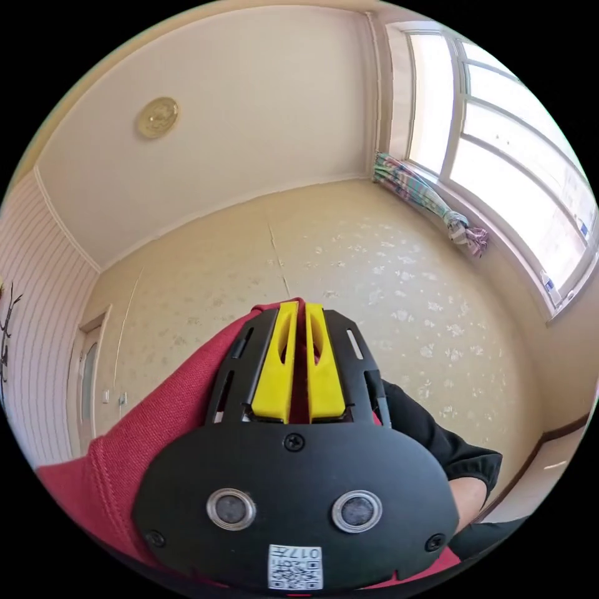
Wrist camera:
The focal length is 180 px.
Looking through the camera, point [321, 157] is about 59.9 in away.
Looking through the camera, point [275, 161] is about 57.3 in away.
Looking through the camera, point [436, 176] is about 43.2 in away.
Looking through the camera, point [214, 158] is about 48.6 in away.
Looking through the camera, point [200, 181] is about 53.9 in away.
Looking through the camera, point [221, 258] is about 49.2 in away.
